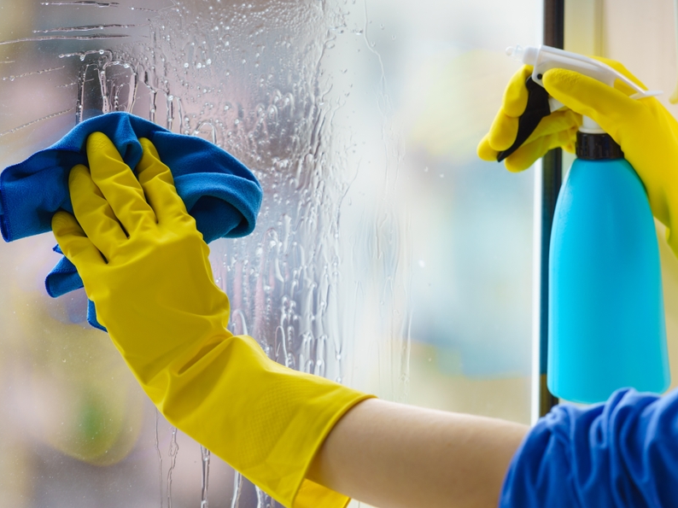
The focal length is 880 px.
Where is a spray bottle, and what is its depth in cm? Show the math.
Pixel: (599, 254)
Endpoints: (568, 51), (616, 387)
Span in pixels = √((616 − 568)² + (387 − 51)²) = 339 px
Physical span ≈ 25.9 cm
Distance from the camera = focal length × physical span / span in pixels = 880 × 25.9 / 339 = 67.2 cm
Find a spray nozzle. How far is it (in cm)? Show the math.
Pixel: (547, 102)
Endpoints: (528, 96), (660, 91)
Span in pixels = √((660 − 528)² + (96 − 91)²) = 132 px
Physical span ≈ 9.9 cm
Distance from the camera = focal length × physical span / span in pixels = 880 × 9.9 / 132 = 66.0 cm
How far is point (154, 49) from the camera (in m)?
0.65
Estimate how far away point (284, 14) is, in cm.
68.8
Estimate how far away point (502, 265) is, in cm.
80.1
